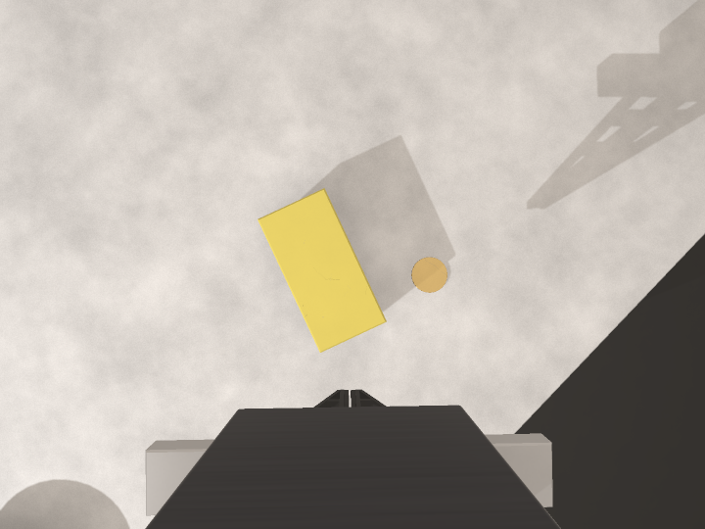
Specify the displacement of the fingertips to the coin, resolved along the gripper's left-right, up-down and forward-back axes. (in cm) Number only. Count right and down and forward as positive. 5.8, -5.5, 7.7
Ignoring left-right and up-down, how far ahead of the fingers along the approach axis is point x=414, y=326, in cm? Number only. 8.0
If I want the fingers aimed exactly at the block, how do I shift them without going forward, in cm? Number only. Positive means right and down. -1.7, -5.8
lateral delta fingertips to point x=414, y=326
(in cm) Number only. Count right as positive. 4.7
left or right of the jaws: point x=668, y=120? right
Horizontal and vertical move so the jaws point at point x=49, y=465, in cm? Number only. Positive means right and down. -21.7, 8.3
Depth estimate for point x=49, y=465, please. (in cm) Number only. 23.3
